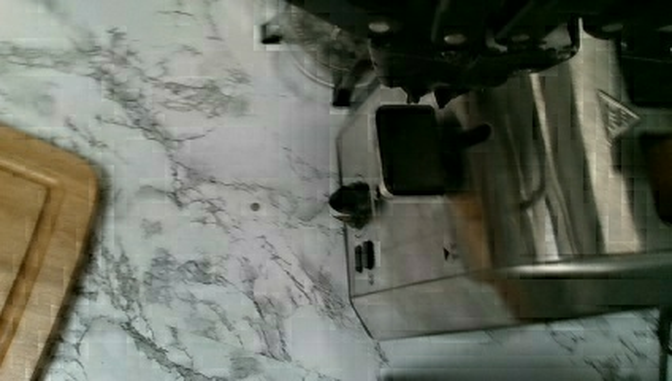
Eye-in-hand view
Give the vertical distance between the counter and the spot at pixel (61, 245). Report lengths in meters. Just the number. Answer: 0.018
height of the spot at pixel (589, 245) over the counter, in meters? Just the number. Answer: 0.181
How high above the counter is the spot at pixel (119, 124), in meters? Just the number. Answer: 0.000
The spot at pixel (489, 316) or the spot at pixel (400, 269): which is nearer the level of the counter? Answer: spot at pixel (400, 269)
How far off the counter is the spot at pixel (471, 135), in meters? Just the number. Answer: 0.164
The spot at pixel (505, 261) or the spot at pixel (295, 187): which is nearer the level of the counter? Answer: spot at pixel (295, 187)
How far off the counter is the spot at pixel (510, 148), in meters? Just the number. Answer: 0.174
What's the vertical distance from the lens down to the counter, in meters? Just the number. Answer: 0.320
